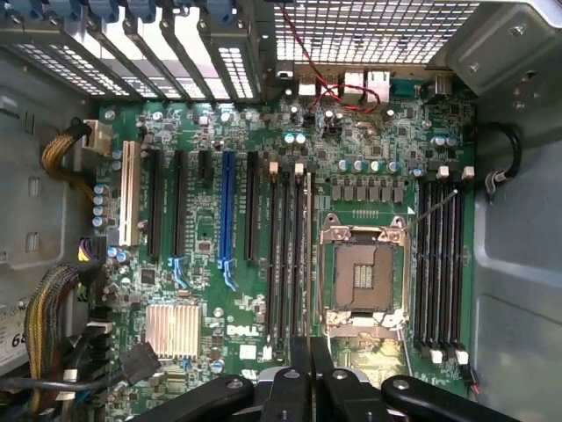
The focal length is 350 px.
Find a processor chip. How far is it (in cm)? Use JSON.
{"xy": [363, 272], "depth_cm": 29.1}
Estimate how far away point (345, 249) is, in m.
0.291
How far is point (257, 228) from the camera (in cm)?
29.3
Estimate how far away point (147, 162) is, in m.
0.296
